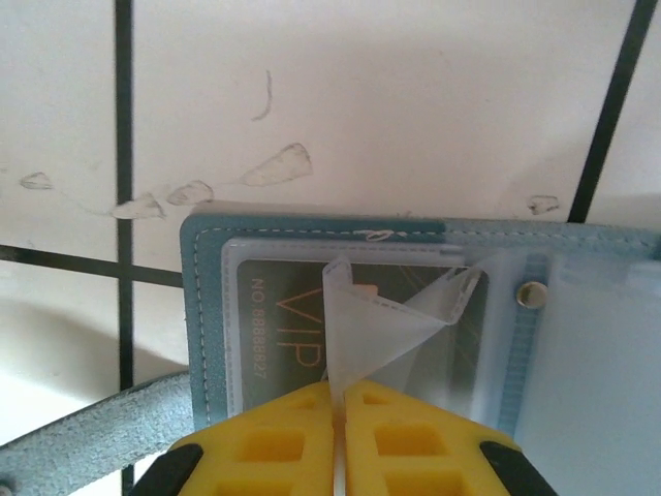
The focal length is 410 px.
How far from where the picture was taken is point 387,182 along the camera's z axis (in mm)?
88

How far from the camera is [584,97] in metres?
0.081

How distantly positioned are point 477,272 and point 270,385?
0.055 metres

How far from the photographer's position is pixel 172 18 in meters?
0.081

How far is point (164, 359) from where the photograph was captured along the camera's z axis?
10.4 centimetres

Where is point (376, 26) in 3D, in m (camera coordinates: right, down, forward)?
(0.009, -0.044, 0.079)

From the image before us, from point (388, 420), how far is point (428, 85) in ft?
0.212

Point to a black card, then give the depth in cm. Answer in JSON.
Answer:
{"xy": [280, 331], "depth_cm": 9.4}

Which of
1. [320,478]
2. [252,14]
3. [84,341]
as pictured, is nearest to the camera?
[320,478]

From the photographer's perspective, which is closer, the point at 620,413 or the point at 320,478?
the point at 320,478

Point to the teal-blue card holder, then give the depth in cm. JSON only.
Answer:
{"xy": [203, 311], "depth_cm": 9.4}

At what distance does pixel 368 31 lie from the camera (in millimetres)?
80

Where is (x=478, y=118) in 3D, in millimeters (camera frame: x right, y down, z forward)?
(30, -27, 83)

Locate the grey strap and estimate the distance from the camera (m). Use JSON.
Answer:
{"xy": [94, 435], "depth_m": 0.093}

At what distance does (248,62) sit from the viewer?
83 millimetres

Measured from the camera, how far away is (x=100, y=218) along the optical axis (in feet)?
0.309

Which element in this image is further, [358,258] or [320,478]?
[358,258]

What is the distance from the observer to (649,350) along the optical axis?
0.298ft

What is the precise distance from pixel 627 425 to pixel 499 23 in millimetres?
95

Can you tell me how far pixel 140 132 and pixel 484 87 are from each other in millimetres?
73
